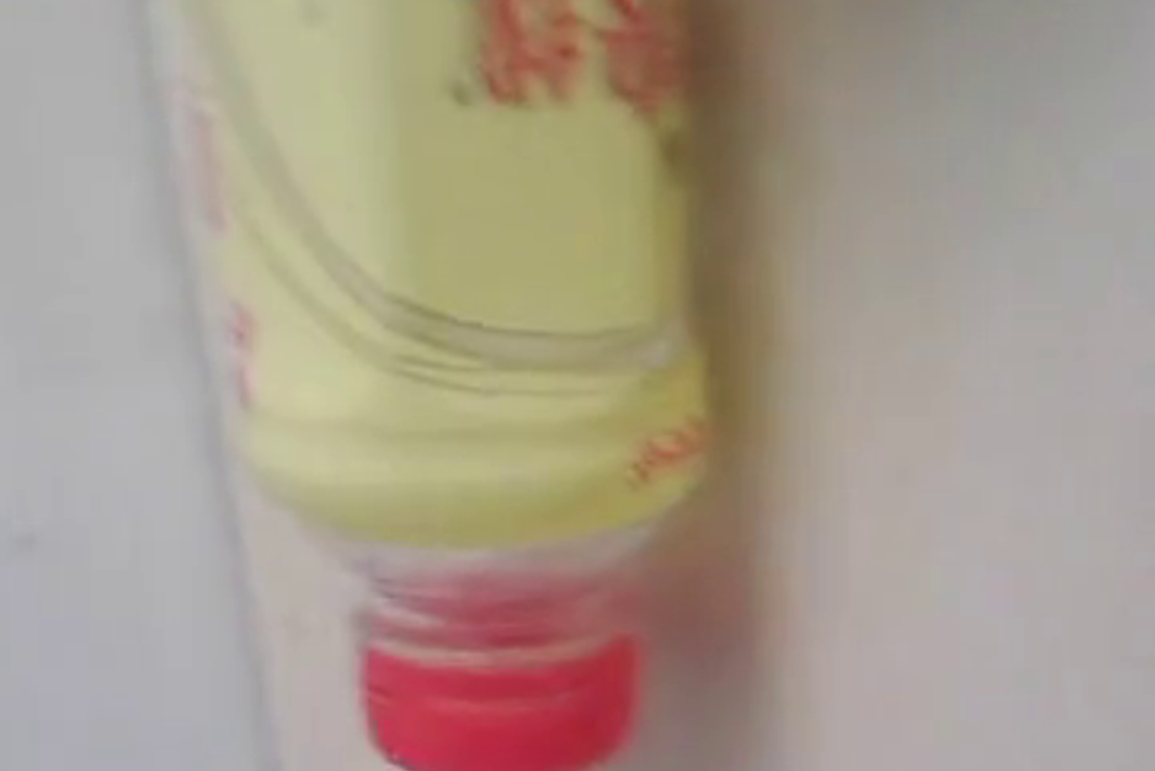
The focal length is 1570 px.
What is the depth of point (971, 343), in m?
0.204
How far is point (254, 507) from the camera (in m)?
0.316
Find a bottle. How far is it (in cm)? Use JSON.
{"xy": [443, 123], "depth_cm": 16.9}
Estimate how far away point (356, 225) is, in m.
0.174
